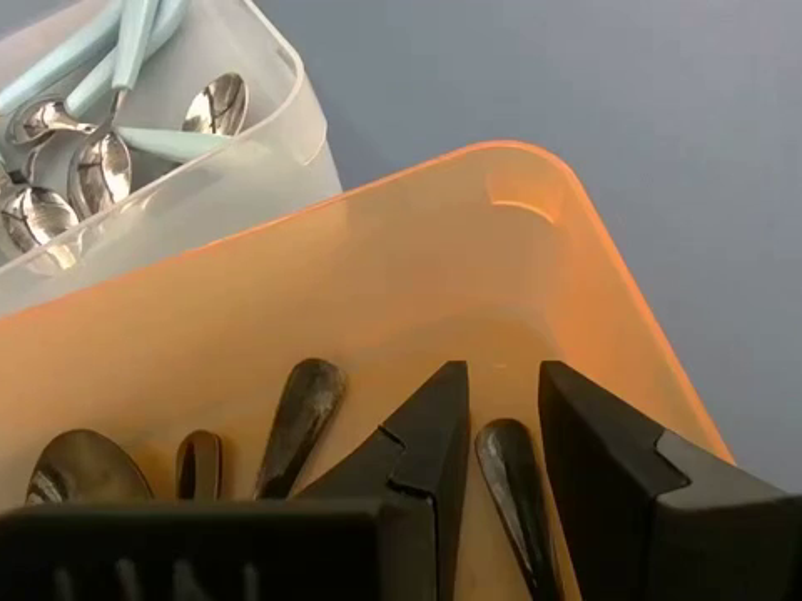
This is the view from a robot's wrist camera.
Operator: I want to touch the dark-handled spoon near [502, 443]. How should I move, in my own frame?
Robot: I'd say 0.1 cm left, 3.0 cm down and 2.5 cm forward.
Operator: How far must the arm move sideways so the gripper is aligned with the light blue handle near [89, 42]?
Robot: 19.9 cm left or so.
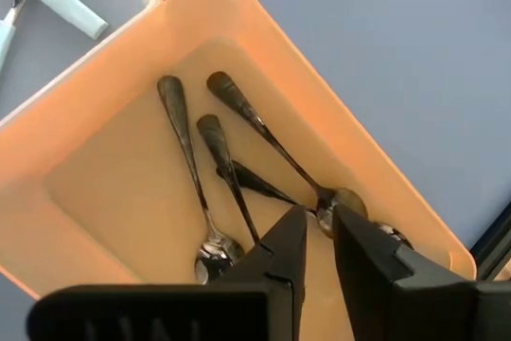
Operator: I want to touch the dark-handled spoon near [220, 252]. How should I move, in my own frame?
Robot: I'd say 6.5 cm left, 7.4 cm down and 8.7 cm forward.
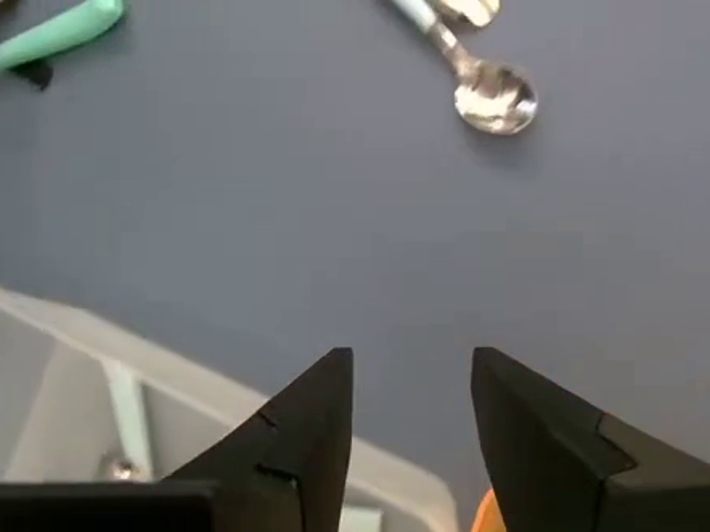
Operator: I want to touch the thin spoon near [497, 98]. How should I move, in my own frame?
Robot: I'd say 4.1 cm right, 5.4 cm up and 14.5 cm forward.
